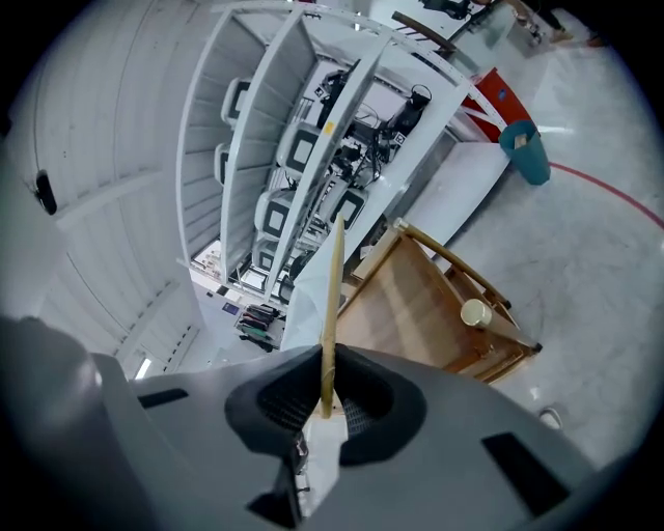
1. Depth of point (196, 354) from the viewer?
113.5 inches
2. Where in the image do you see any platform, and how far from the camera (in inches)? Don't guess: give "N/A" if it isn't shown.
(415, 312), 9.2 inches
